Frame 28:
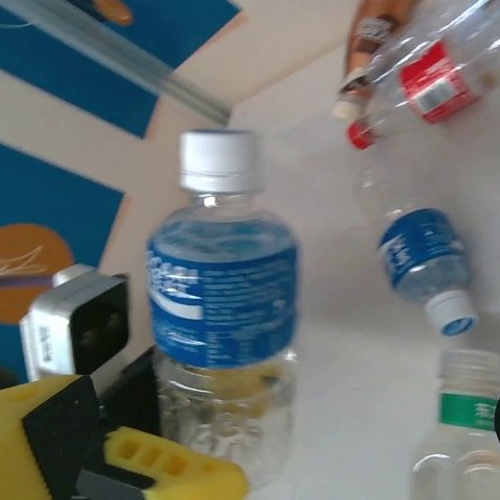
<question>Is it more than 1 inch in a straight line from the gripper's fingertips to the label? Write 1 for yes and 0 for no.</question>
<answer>1</answer>
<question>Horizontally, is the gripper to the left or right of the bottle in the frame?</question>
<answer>right</answer>
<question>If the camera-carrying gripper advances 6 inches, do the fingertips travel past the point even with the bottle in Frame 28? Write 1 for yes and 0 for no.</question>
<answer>1</answer>
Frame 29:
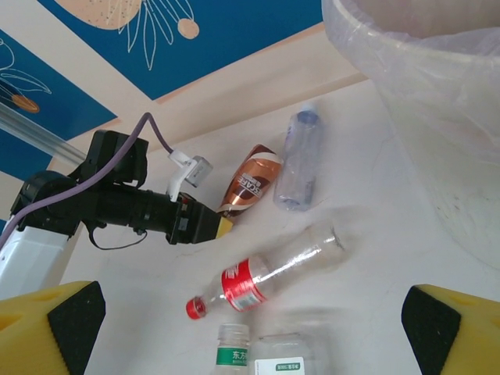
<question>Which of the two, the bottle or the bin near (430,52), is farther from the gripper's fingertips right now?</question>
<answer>the bottle</answer>
